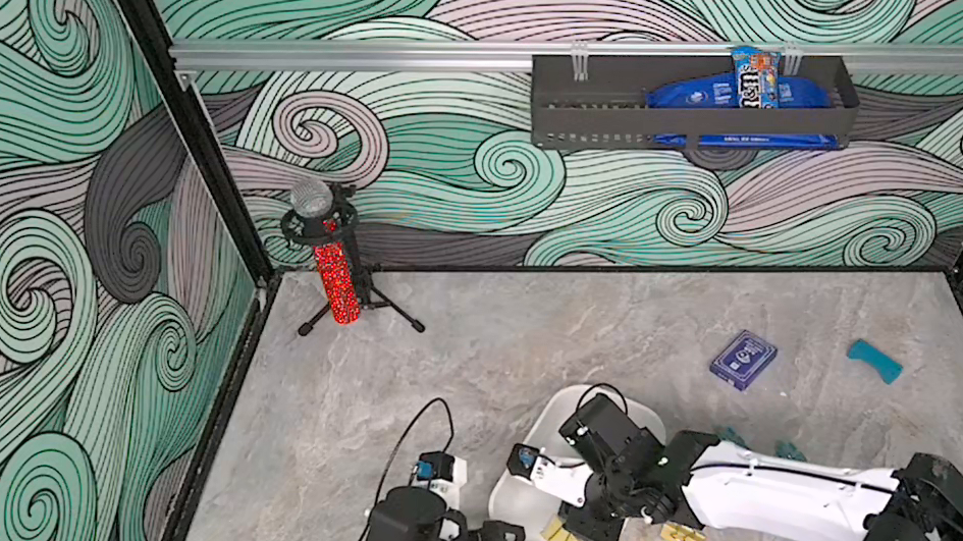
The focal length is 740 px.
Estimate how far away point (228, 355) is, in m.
1.18
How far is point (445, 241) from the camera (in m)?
1.22
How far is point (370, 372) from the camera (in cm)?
110.6
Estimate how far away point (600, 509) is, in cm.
78.0
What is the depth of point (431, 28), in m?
0.95
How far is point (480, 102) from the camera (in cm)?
104.7
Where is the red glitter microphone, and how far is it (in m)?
(340, 292), 1.042 m
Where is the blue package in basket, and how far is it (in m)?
(758, 82), 0.918 m
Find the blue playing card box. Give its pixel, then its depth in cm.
(740, 362), 109.0 cm
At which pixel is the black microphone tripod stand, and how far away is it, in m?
(336, 227), 0.955 m
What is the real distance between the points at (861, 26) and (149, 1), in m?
0.90
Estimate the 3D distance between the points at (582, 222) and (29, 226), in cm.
72.9
